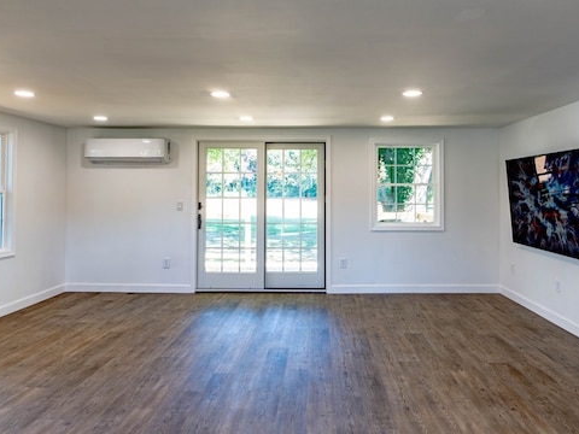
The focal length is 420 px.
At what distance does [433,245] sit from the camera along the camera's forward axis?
584 cm

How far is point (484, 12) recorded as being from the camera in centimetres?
211

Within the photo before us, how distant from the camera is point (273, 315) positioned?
15.8 ft

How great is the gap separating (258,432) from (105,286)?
4.16 meters

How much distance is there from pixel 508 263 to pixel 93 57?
5306 mm

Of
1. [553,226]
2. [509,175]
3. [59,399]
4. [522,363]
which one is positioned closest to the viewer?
[59,399]

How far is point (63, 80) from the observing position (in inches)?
130

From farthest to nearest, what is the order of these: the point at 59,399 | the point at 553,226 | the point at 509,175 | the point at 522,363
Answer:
the point at 509,175
the point at 553,226
the point at 522,363
the point at 59,399

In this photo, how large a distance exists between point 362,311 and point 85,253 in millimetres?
3820

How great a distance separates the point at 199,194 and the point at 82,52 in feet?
10.8

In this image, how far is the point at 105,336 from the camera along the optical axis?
4.00 meters

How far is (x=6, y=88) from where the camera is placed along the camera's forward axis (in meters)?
3.53

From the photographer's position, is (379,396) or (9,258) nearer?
(379,396)

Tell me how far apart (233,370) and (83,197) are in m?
3.76

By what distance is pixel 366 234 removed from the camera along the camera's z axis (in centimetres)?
583

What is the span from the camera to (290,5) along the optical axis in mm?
2005

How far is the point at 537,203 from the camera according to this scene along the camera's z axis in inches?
178

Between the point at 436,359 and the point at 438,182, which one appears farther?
the point at 438,182

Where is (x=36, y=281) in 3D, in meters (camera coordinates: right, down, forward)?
(-3.16, 0.81, 5.22)

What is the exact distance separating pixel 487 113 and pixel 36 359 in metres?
5.02

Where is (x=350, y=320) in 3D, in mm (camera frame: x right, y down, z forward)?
(657, 1118, 4619)

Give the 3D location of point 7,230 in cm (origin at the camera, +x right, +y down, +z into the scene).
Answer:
(-321, 16, 475)

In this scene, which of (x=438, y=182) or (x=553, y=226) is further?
(x=438, y=182)
